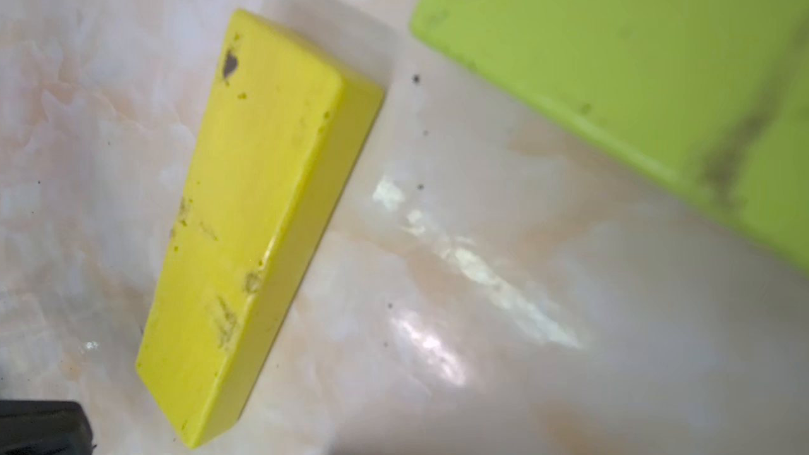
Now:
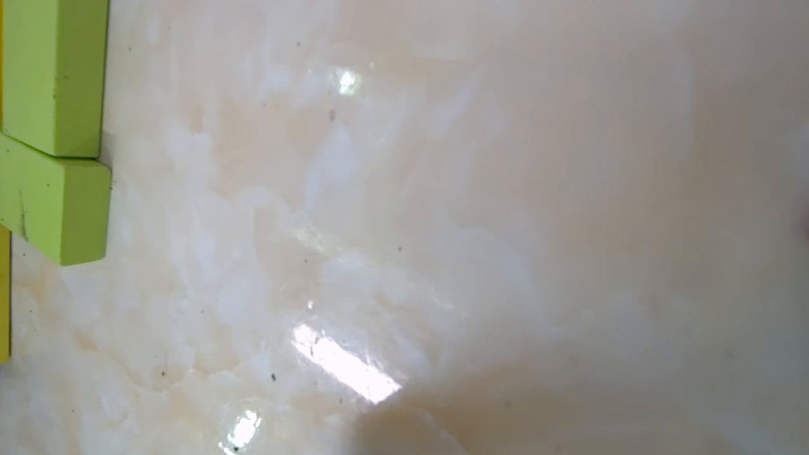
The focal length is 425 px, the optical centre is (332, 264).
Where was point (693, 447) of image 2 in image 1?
out of view
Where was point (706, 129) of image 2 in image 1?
out of view
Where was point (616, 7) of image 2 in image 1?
out of view
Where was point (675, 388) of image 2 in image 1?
out of view
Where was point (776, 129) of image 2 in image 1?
out of view
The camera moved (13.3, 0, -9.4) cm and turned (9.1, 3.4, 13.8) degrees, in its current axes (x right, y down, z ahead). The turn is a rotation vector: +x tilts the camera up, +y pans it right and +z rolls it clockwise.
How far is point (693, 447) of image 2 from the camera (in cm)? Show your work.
Match in image 1: out of view, so can't triangulate
Depth ≈ 6.9 cm
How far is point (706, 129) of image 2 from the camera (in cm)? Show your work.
Match in image 1: out of view, so can't triangulate
Depth ≈ 6.3 cm
